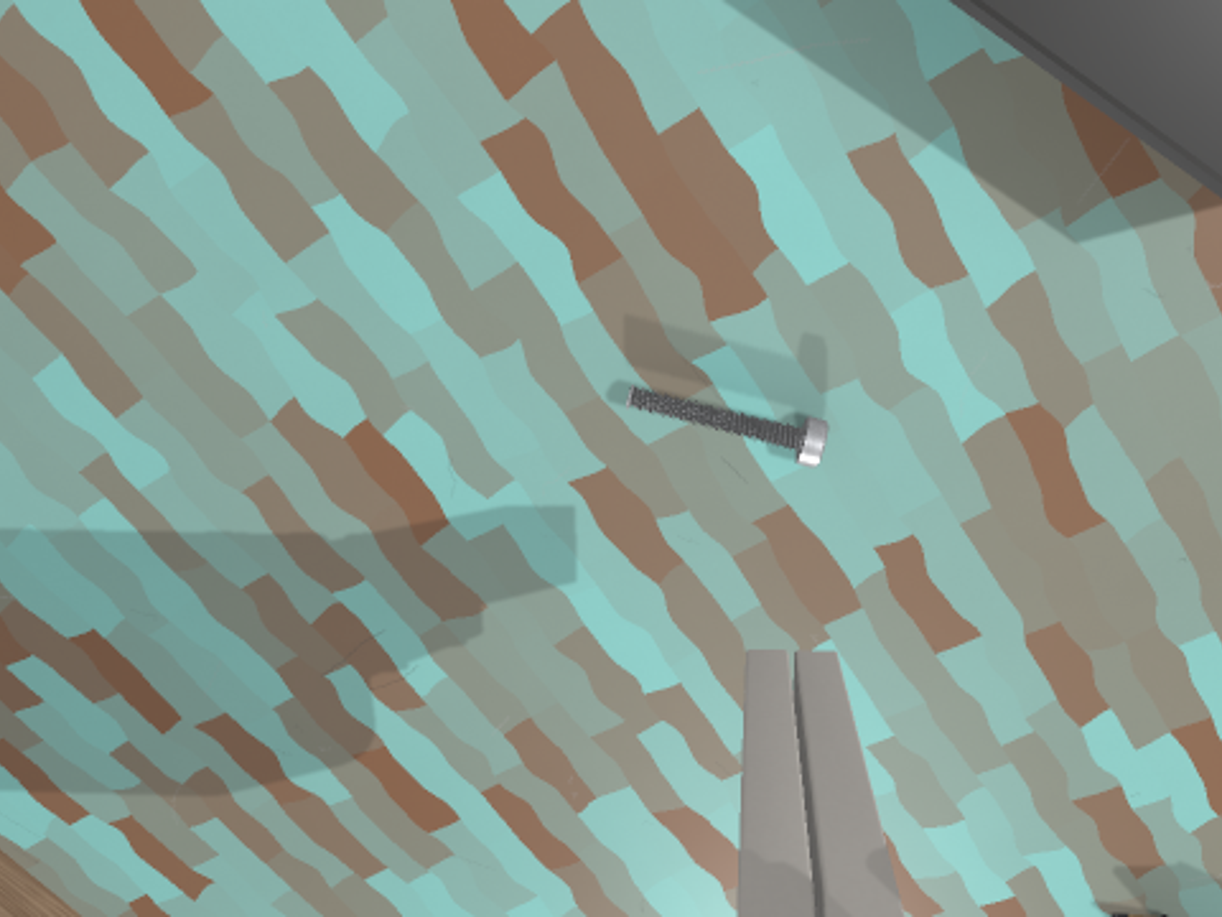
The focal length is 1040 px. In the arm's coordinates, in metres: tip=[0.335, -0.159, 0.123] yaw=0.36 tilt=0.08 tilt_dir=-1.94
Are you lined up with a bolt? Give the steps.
Bolt: pixel (739, 424)
Spot straight below the gripper: (787, 476)
Gap right in the image ≈ -0.010 m
Gap up in the image ≈ 0.014 m
Image right, in the arm's axes = (cos(yaw), sin(yaw)) = (cos(0.36), sin(0.36)) = (0.936, 0.352)
Image up, in the arm's axes = (-sin(yaw), cos(yaw)) = (-0.352, 0.936)
Move = gap right × image right + gap up × image up = -0.010 × (0.936, 0.352) + 0.014 × (-0.352, 0.936) = (-0.014, 0.010) m
New position = tip + move = (0.335, -0.159) + (-0.014, 0.010) = (0.321, -0.149) m
Length of the move = √((-0.014)² + 0.010²) = 0.017 m
Lined up (within 0.02 m)? 0.017 < 0.02, so yes
